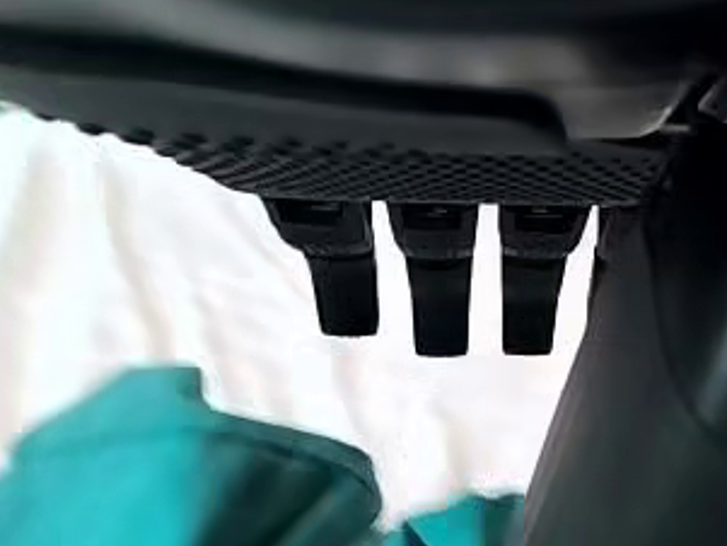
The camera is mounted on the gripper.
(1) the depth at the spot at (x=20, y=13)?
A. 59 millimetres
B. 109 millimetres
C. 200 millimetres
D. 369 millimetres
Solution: A.
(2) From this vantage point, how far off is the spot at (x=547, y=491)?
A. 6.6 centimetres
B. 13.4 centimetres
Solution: A.
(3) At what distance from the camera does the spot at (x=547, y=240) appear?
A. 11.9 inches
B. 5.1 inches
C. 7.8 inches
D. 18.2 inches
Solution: B.
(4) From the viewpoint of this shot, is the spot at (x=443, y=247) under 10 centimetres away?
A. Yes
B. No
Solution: B.
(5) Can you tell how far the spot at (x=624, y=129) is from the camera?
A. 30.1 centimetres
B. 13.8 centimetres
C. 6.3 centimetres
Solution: C.
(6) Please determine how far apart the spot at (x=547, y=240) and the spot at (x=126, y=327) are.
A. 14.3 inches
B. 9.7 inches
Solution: A.
